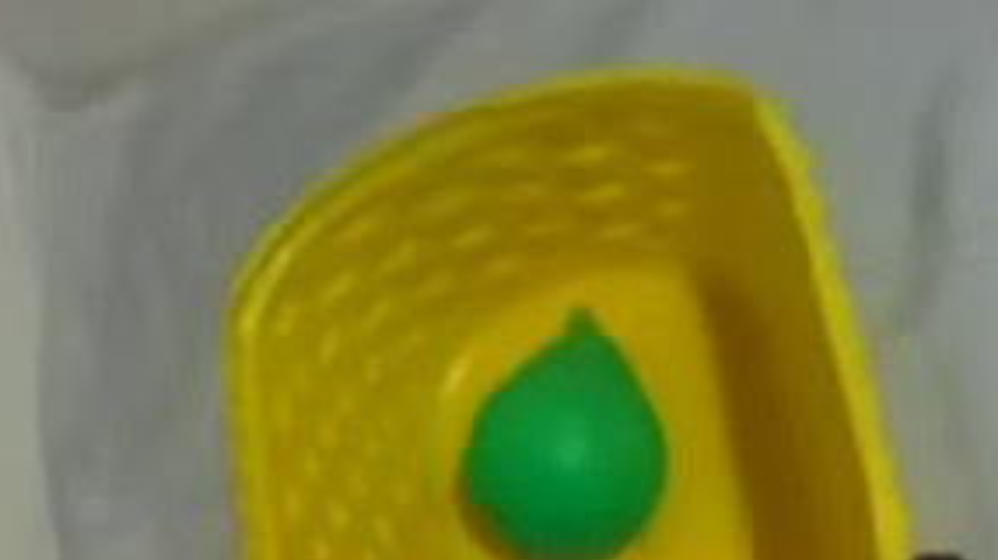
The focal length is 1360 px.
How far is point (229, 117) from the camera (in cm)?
63.7
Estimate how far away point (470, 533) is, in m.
0.511
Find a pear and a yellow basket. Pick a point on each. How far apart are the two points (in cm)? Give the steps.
Pear: at (565, 453), depth ≈ 41.3 cm
Yellow basket: at (327, 383), depth ≈ 48.0 cm
Offset across the image ≈ 8.8 cm
Depth offset = 48.0 − 41.3 = 6.7 cm
Straight-line distance = √(offset across the image² + depth offset²) = √(8.8² + 6.7²) = 11.1 cm
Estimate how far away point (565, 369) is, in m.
0.429
